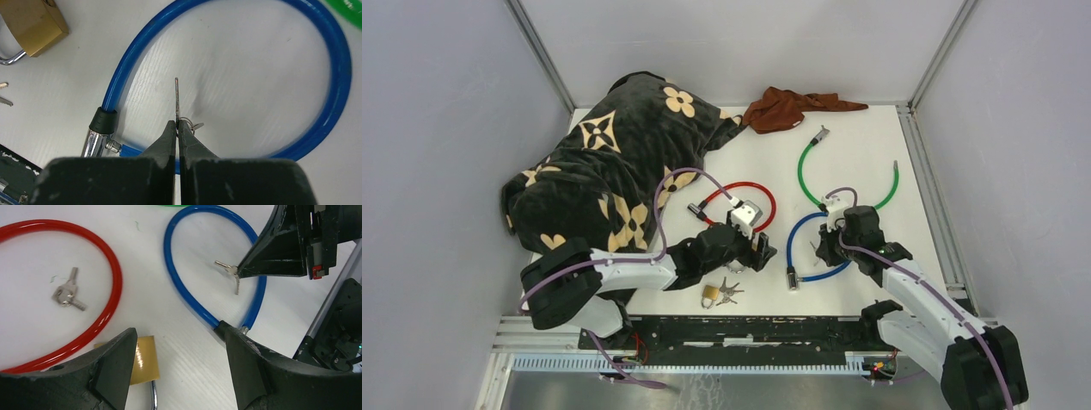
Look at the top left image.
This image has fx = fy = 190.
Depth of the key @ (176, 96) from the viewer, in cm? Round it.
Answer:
18 cm
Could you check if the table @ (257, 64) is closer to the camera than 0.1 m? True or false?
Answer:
false
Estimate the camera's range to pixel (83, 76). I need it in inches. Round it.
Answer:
8 in
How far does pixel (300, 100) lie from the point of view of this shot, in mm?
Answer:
160 mm
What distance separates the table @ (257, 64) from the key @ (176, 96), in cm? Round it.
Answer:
8 cm
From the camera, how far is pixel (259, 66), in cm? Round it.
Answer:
16 cm
